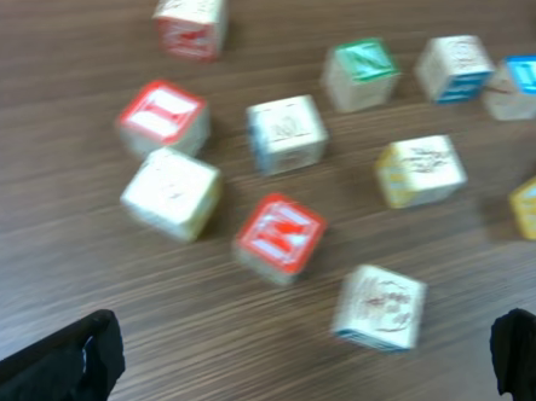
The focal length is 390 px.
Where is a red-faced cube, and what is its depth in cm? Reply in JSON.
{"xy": [280, 234], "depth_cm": 18.0}
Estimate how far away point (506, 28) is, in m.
0.31
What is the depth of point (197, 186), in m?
0.18
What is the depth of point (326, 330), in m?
0.19
